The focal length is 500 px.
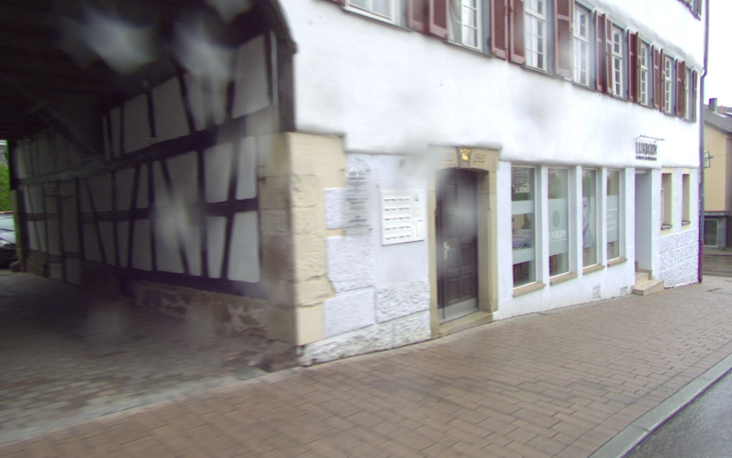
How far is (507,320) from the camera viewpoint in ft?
25.7

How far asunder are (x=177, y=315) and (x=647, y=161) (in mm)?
11565

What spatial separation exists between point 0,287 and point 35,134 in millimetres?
3705

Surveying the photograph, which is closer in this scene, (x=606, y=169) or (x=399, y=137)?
(x=399, y=137)

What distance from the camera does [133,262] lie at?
26.5 feet

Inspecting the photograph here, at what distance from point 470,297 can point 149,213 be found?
5.11 meters

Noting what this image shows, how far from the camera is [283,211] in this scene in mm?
5104

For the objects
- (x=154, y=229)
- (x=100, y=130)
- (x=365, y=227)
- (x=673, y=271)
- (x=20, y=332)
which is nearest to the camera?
(x=365, y=227)

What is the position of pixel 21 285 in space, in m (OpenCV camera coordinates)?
(-7.65, 1.20, 10.52)

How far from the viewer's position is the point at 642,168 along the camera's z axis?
13.3 meters

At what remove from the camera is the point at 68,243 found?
1042cm

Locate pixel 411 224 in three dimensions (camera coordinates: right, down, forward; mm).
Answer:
(565, -53, 6413)

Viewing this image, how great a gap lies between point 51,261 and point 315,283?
30.8ft

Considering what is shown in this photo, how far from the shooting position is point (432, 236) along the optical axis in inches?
264

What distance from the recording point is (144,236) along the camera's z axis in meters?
7.75

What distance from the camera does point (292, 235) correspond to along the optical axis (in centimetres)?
508

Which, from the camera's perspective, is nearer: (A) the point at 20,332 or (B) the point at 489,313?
(A) the point at 20,332

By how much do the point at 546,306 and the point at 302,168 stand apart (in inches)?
234

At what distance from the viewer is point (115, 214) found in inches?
336

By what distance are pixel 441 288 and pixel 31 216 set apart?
11.1 m

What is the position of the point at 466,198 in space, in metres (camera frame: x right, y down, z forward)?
(1.58, -0.47, 8.20)

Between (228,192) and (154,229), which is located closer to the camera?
(228,192)

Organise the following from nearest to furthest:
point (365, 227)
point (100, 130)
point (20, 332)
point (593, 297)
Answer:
point (365, 227), point (20, 332), point (100, 130), point (593, 297)
